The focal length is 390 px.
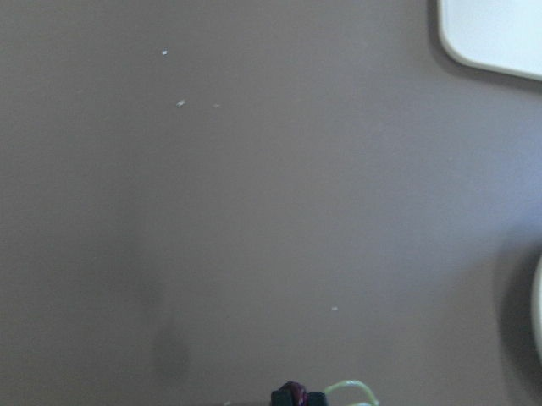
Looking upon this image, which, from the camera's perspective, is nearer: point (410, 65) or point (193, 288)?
point (193, 288)

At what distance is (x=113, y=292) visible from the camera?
0.27 m

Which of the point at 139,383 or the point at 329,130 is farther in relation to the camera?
the point at 329,130

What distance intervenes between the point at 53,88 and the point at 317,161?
8.50 inches

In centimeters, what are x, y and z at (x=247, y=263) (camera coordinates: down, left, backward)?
(4.4, 1.8, -29.5)

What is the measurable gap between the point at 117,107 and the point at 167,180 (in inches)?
2.84

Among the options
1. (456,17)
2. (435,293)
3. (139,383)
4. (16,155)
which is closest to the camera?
(139,383)

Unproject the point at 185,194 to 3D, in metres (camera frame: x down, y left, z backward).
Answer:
(-0.009, 0.065, -0.301)

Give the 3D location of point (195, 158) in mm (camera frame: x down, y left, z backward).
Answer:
(-37, 60, -310)

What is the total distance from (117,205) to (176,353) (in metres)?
0.11

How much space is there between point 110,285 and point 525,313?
328 millimetres

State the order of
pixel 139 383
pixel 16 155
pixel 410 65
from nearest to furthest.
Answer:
pixel 139 383
pixel 16 155
pixel 410 65

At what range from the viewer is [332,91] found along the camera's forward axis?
13.76 inches

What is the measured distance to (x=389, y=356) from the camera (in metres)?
0.29

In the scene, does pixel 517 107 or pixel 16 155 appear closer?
pixel 16 155

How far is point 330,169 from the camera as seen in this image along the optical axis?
328mm

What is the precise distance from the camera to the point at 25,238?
273 mm

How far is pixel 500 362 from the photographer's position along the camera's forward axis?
0.31 metres

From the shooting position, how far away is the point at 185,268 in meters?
0.29

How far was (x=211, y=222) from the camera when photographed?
0.30m

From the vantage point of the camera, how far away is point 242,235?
0.30 meters

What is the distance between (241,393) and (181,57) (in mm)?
267

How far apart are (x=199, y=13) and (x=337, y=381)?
323mm
